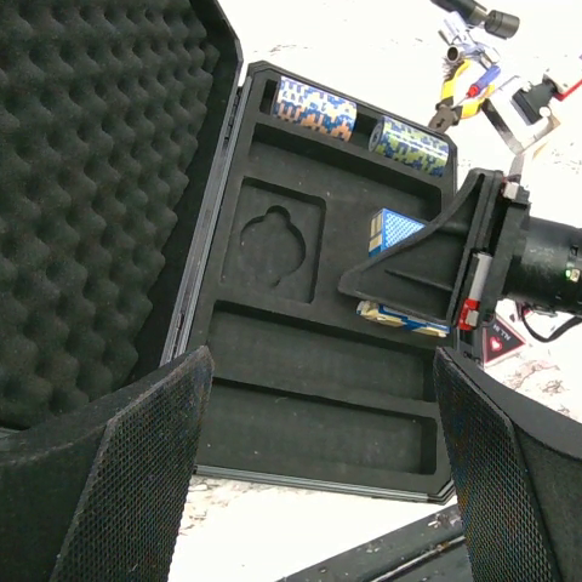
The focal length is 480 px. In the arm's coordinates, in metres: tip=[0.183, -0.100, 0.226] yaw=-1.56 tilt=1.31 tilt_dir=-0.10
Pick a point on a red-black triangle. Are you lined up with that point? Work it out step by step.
Red-black triangle: at (502, 343)
Where the gripper would land if lowered straight down: (224, 433)
Offset right in the image ≈ 0.263 m
Offset up in the image ≈ 0.101 m
Image right, in the arm's axes = (cos(yaw), sin(yaw)) = (cos(-1.56), sin(-1.56)) = (0.011, -1.000)
Image up, in the arm's axes = (-sin(yaw), cos(yaw)) = (1.000, 0.011)
Move = offset right × image right + offset up × image up = 0.263 × (0.011, -1.000) + 0.101 × (1.000, 0.011) = (0.104, -0.262) m
Goal = tip + move = (0.183, -0.100) + (0.104, -0.262) = (0.287, -0.362) m
Length of the move = √(0.104² + (-0.262)²) = 0.282 m
Lined up (within 0.02 m)? 0.282 ≥ 0.02, so no
